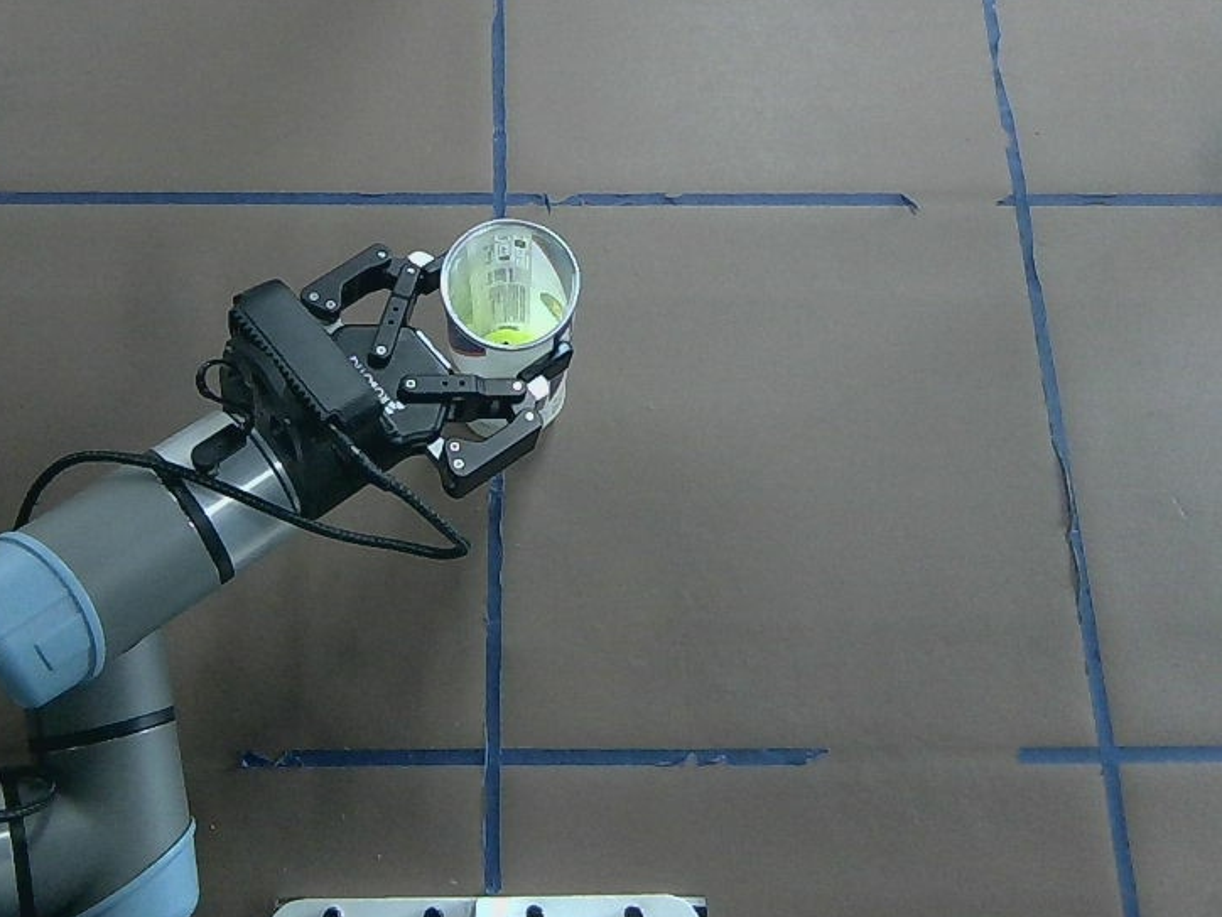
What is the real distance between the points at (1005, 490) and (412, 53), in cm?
55.3
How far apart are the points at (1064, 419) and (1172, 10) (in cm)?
37.9
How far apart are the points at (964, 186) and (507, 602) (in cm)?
46.8
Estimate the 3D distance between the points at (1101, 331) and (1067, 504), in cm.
13.4
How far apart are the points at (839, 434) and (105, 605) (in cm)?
51.4
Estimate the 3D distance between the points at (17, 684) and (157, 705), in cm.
12.1
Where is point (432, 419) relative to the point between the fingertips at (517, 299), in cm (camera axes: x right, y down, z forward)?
-4.4, 6.5, -5.9
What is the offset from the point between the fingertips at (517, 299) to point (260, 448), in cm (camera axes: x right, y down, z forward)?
-12.4, 7.6, -10.4
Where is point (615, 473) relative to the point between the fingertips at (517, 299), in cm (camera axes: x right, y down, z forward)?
6.7, 11.6, 14.3
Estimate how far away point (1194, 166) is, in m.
0.907
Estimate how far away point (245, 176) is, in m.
0.900
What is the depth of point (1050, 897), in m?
0.732
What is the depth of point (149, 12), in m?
0.953
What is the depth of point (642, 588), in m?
0.795
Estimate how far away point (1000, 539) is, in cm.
81.0
